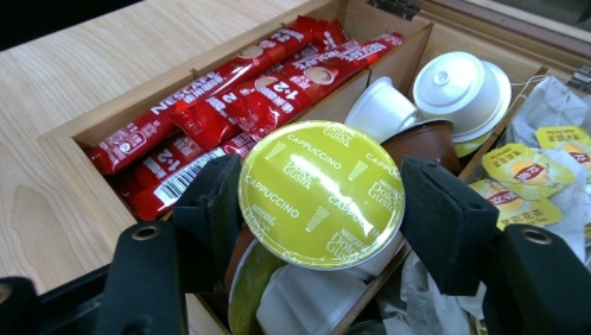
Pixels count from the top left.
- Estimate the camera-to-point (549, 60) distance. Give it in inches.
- approximately 6.6 inches
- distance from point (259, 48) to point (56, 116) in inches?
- approximately 7.8 inches
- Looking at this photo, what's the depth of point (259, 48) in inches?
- approximately 6.9 inches
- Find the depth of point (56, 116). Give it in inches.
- approximately 9.9 inches
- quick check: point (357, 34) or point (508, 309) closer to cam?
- point (508, 309)
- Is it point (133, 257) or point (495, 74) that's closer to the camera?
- point (133, 257)
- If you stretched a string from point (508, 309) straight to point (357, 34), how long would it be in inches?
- approximately 8.7 inches
